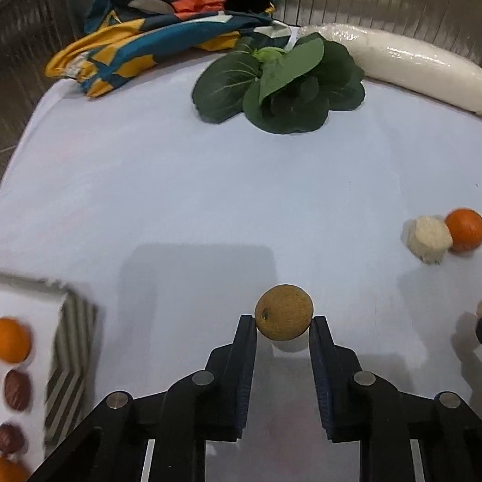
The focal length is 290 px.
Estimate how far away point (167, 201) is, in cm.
18.4
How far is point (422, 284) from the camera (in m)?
0.170
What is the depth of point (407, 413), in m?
0.066
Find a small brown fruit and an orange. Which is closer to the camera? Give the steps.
Small brown fruit: pixel (283, 314), depth ≈ 11.5 cm
Orange: pixel (465, 224), depth ≈ 16.1 cm
Comparison: 11.5 < 16.1
Answer: small brown fruit
